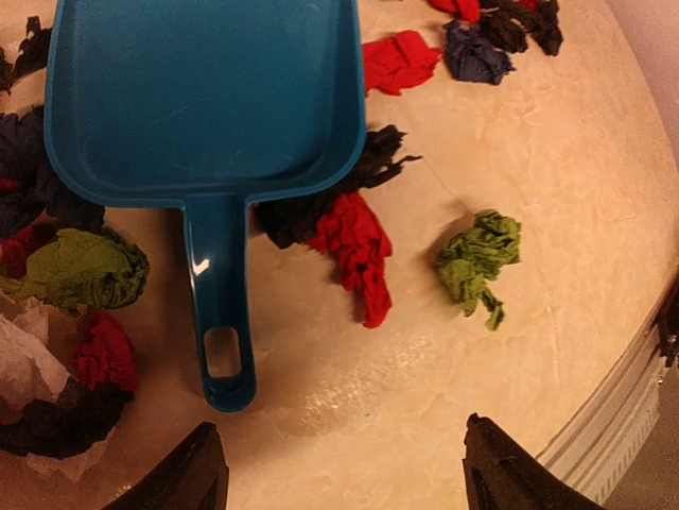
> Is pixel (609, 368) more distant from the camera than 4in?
yes
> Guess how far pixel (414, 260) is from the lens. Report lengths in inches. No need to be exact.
7in
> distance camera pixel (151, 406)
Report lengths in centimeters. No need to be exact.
12cm
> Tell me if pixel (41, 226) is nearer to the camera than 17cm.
yes
